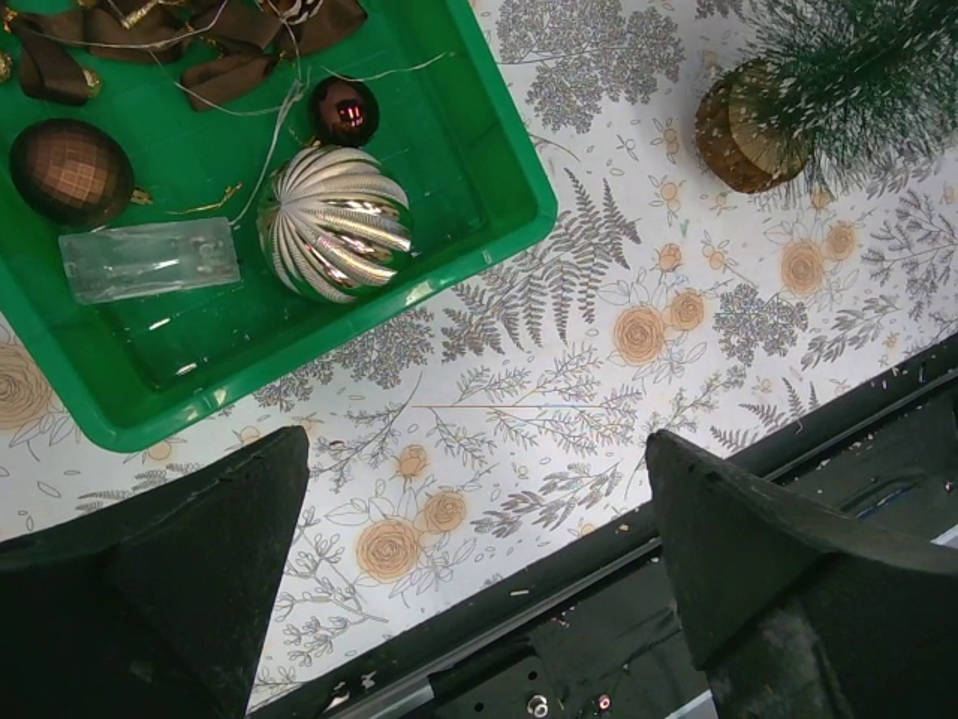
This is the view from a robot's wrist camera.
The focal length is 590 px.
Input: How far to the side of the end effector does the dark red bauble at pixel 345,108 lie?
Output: Left by 0.069m.
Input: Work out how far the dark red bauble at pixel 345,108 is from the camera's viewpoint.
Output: 0.296m.
